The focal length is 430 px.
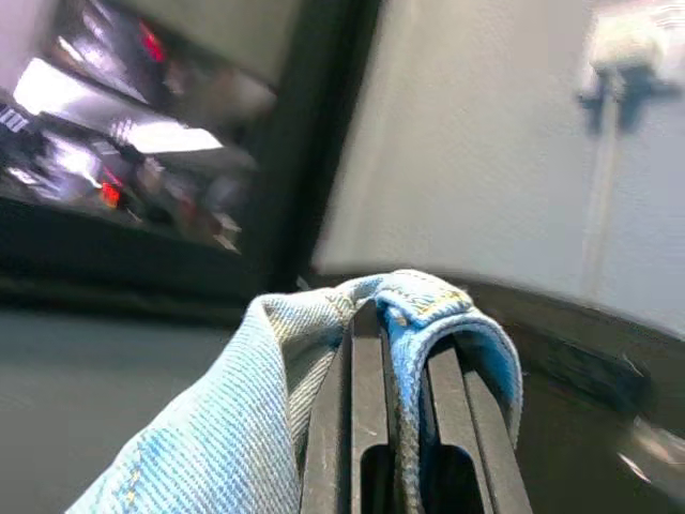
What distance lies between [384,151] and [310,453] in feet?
2.188

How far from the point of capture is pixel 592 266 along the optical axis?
16.47 inches

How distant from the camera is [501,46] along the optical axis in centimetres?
56.1

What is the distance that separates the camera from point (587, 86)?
1.484 feet

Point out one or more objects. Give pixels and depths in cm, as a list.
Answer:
- denim (267, 364): 8.3 cm

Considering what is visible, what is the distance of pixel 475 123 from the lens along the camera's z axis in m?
0.572

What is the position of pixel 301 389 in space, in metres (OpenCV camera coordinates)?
(-0.009, 0.029, 0.091)

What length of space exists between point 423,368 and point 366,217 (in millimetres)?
625

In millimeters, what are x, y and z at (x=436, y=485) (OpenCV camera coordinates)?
(15, 38, 71)

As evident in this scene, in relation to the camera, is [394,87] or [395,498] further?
[394,87]

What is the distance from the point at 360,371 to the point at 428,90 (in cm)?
64.5

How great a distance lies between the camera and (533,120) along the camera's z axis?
0.501 metres

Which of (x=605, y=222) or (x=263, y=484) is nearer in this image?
(x=263, y=484)

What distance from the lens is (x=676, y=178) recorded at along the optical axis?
1.242 ft

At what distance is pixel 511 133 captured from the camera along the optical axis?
0.525 meters

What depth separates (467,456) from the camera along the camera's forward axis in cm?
6.5

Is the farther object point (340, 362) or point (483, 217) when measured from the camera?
point (483, 217)

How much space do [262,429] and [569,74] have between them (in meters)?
0.527
